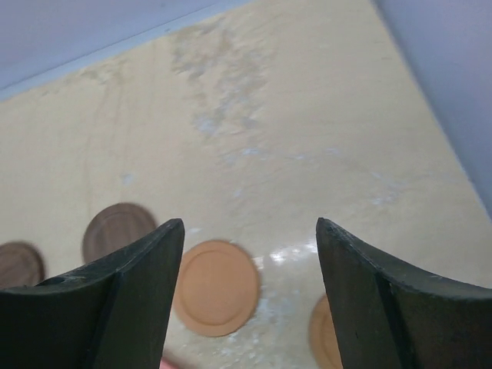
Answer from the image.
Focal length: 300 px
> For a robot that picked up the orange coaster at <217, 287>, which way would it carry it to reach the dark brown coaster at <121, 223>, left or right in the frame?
Left
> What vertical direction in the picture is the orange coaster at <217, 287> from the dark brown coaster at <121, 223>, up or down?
Down
